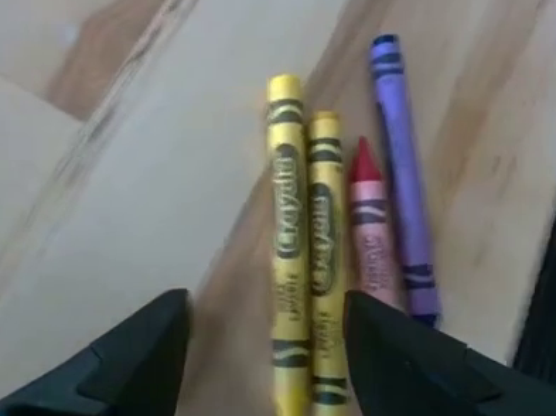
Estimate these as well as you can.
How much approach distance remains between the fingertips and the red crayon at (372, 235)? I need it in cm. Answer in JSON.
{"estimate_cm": 1.5}
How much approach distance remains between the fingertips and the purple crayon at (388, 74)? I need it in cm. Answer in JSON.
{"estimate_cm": 4.1}
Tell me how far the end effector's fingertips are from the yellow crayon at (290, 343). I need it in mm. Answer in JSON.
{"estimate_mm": 8}
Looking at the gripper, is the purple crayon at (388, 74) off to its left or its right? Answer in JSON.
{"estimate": "right"}
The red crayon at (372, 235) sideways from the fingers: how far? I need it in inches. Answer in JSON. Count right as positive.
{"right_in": 1.1}
